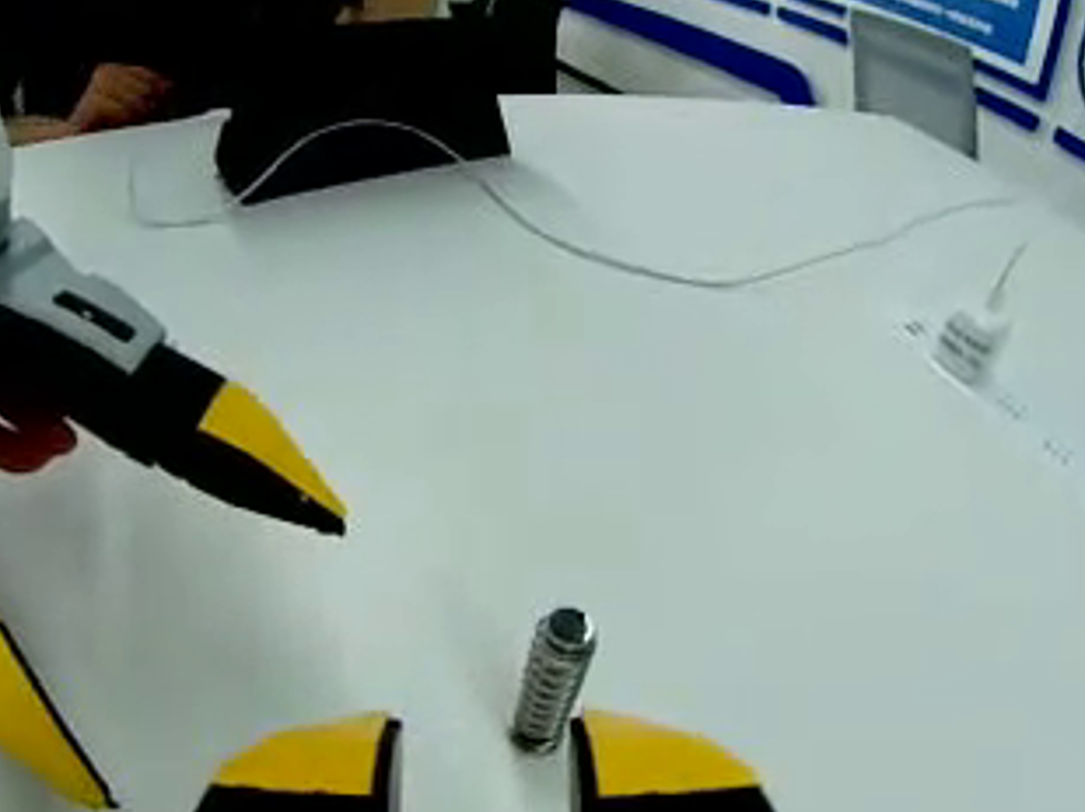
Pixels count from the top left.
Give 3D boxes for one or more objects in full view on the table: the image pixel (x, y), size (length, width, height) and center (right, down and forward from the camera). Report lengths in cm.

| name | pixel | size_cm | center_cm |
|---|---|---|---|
| silver metal spring | [561, 652] | [1.5, 0.9, 5.7] | [0.2, 7.5, 18.5] |

